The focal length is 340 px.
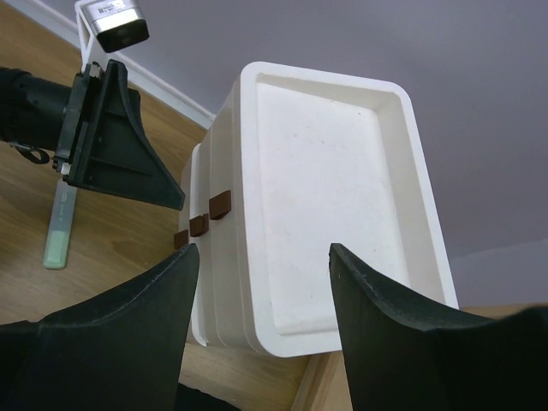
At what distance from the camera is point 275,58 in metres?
0.468

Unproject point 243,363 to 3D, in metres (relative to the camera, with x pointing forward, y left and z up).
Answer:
(0.482, 0.047, -0.225)

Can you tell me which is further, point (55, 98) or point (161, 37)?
point (161, 37)

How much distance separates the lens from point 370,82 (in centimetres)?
37.6

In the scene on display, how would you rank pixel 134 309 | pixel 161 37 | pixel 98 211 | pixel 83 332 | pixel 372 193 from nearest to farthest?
1. pixel 83 332
2. pixel 134 309
3. pixel 372 193
4. pixel 98 211
5. pixel 161 37

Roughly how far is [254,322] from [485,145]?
0.419 metres

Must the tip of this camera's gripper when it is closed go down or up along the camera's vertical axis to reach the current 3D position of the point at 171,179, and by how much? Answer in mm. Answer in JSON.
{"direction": "up", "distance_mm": 43}

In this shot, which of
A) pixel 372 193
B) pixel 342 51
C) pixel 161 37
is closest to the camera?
pixel 372 193

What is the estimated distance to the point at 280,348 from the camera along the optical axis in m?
0.253

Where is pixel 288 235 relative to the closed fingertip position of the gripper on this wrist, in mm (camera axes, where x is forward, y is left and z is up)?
(152, -17, -6)

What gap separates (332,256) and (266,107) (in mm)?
235

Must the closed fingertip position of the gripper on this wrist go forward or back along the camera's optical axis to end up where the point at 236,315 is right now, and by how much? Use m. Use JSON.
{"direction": "forward", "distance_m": 0.135}

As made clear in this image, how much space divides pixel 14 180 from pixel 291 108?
0.365 metres

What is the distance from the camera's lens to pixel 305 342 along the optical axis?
0.260 metres

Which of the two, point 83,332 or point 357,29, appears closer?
point 83,332

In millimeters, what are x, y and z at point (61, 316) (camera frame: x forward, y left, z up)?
(75, 48, -25)

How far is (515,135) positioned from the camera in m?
0.440

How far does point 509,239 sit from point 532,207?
0.353 feet

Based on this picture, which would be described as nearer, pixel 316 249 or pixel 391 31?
pixel 316 249

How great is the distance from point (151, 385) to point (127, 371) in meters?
0.019

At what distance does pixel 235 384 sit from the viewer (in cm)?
46.8

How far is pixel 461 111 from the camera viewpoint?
439 millimetres

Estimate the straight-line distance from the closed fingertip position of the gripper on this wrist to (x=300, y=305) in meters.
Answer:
0.152

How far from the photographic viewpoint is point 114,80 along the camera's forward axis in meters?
0.255

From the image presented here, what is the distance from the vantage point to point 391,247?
1.146ft

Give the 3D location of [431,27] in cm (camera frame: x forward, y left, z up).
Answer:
(36.6, -17.1, 19.8)

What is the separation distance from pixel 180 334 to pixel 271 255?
0.171 m
